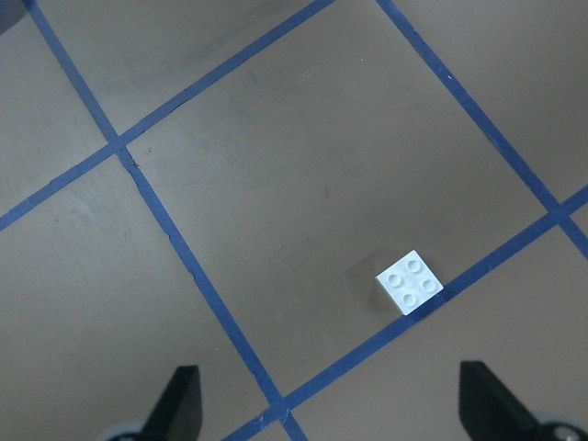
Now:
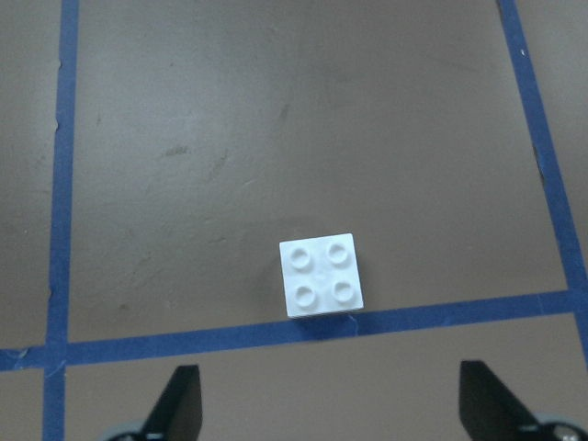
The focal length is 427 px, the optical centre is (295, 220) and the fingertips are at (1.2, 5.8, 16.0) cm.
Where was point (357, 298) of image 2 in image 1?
[438, 284]
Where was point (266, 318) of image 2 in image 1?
[388, 321]
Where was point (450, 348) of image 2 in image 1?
[501, 283]
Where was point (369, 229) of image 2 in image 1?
[419, 238]
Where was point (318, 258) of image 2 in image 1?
[404, 274]
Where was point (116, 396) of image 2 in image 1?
[330, 411]
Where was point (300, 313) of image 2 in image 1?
[411, 310]
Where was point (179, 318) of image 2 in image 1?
[338, 348]
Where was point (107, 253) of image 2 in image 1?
[272, 334]
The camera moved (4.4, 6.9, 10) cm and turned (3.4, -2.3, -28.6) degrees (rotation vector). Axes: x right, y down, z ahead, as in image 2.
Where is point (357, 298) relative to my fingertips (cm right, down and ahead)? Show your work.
Match in image 1: (438, 284)
Lens distortion: small
Without the rotation = (438, 284) rotated by (-3.4, 2.3, 28.6) degrees = (403, 377)
Disparity in y = 377 - 298 = 79 px
Pixels from centre = 377 - 220 = 157 px
Depth = (focal length × move down - pixels from centre × move ahead) / disparity = (427 × 6.9 - 157 × 10) / 79 = (2946.3 - 1570) / 79 = 1376.3 / 79 = 17.4 cm
Right of the camera = (x - centre x) × depth / focal length = (357 - 295) × 17.4 / 427 = 2.5 cm
Down from the camera = (y - centre y) × depth / focal length = (298 - 220) × 17.4 / 427 = 3.2 cm
Offset = (right, down, depth) - fingertips = (2.5, 3.2, 17.4) - (1.2, 5.8, 16.0) = (1.3, -2.6, 1.4) cm
Would the fingertips close on that exact spot? no
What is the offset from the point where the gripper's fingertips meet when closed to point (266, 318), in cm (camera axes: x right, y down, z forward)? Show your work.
Match in image 1: (388, 321)
Lens distortion: small
Without the rotation = (388, 321) rotated by (-3.4, 2.3, 28.6) degrees = (340, 386)
Disparity in x = 340 - 266 = 74 px
Pixels from centre = 340 - 295 = 45 px
Depth = (focal length × move right - pixels from centre × move ahead) / disparity = (427 × 4.4 - 45 × 10) / 74 = (1878.8 - 450) / 74 = 1428.8 / 74 = 19.3 cm
Right of the camera = (x - centre x) × depth / focal length = (266 - 295) × 19.3 / 427 = -1.3 cm
Down from the camera = (y - centre y) × depth / focal length = (318 - 220) × 19.3 / 427 = 4.4 cm
Offset = (right, down, depth) - fingertips = (-1.3, 4.4, 19.3) - (1.2, 5.8, 16.0) = (-2.5, -1.4, 3.3) cm
Would the fingertips close on that exact spot? no
